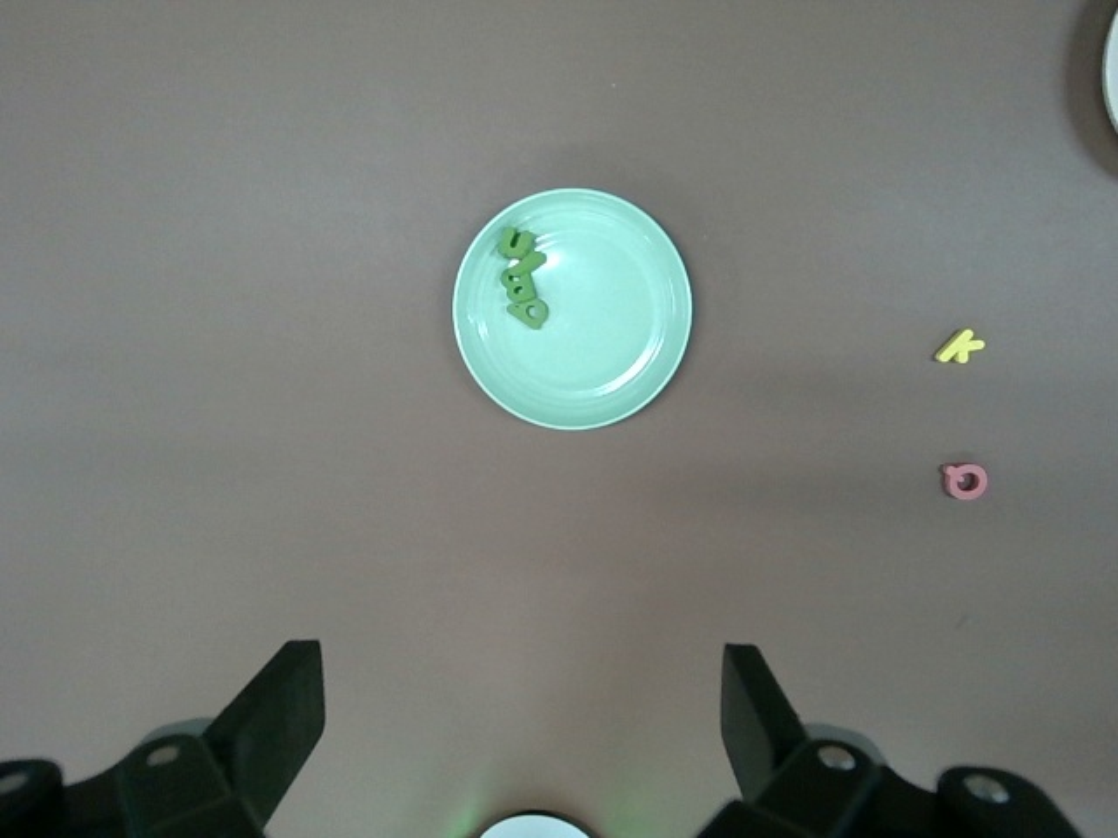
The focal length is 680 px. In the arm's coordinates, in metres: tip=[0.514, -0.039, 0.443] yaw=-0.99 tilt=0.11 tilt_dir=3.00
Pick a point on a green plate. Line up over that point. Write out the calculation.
Green plate: pixel (607, 348)
Where the gripper would land: (589, 412)
Offset right in the image ≈ 0.015 m
Offset up in the image ≈ 0.054 m
Image right, in the arm's axes = (cos(yaw), sin(yaw)) = (cos(-0.99), sin(-0.99)) = (0.549, -0.836)
Image up, in the arm's axes = (-sin(yaw), cos(yaw)) = (0.836, 0.549)
Move = offset right · image right + offset up · image up = 0.015 · (0.549, -0.836) + 0.054 · (0.836, 0.549) = (0.053, 0.017) m
Goal = tip + move = (0.514, -0.039) + (0.053, 0.017) = (0.567, -0.022) m
Length of the move = √(0.053² + 0.017²) = 0.056 m
Lined up already (within 0.02 m)? 0.056 ≥ 0.02, so no
